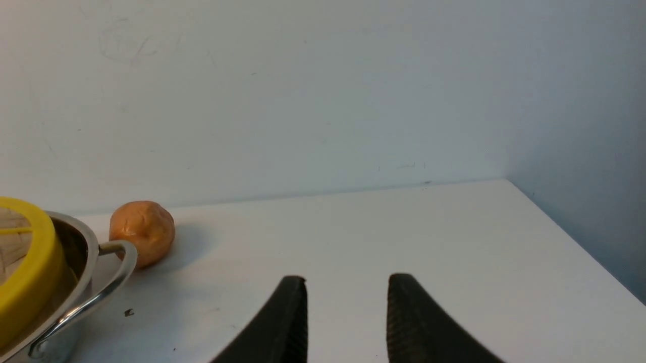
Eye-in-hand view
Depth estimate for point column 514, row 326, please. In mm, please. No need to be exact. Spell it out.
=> three hundred eighty-three millimetres
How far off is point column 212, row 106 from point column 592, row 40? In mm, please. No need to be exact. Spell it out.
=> four hundred sixty-seven millimetres
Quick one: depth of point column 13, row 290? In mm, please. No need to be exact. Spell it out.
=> three hundred eleven millimetres
